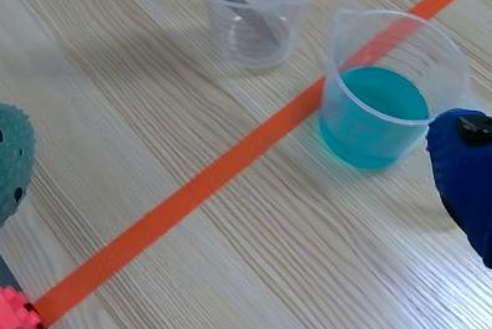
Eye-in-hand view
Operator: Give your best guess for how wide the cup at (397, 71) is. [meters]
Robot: 0.091 meters
